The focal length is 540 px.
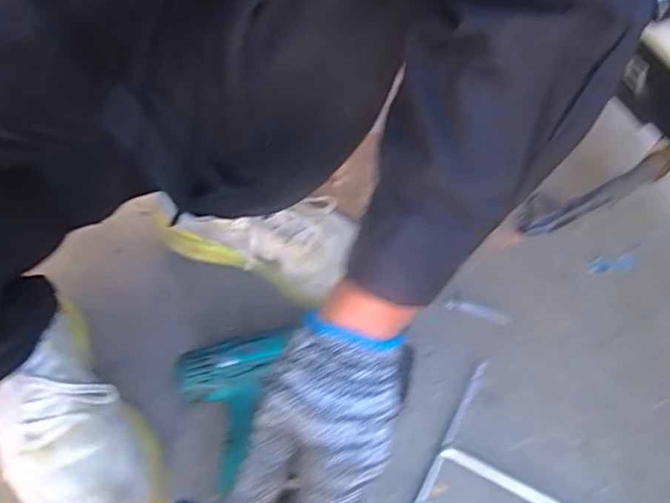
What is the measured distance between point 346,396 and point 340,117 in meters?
0.226

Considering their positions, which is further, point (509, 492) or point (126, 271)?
point (126, 271)

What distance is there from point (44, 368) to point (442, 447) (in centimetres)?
34.7

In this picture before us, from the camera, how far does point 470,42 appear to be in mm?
255

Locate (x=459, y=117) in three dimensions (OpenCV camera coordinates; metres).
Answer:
(0.062, -0.066, 0.269)

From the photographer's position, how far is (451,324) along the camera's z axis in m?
0.572

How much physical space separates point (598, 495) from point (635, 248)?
296 mm

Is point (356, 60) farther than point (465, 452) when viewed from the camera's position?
No

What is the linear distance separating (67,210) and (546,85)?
380 millimetres

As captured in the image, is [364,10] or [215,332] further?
[215,332]

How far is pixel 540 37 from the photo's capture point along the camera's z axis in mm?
247

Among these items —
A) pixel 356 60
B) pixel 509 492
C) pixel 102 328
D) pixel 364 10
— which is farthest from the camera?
pixel 102 328

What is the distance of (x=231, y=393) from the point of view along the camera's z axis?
0.501m

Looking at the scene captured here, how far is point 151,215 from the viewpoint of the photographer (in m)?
0.683

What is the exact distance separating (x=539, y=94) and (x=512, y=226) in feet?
1.311

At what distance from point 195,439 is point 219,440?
42 millimetres

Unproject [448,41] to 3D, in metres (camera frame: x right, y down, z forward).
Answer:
(0.055, -0.100, 0.262)

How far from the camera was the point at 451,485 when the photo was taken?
473 mm

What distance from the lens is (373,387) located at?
1.011 ft

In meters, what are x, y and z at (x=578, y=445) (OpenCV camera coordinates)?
(0.235, 0.186, 0.492)

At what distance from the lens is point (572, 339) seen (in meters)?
0.559

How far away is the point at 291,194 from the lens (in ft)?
1.608

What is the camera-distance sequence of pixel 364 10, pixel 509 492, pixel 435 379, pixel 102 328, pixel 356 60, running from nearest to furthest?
pixel 364 10
pixel 356 60
pixel 509 492
pixel 435 379
pixel 102 328
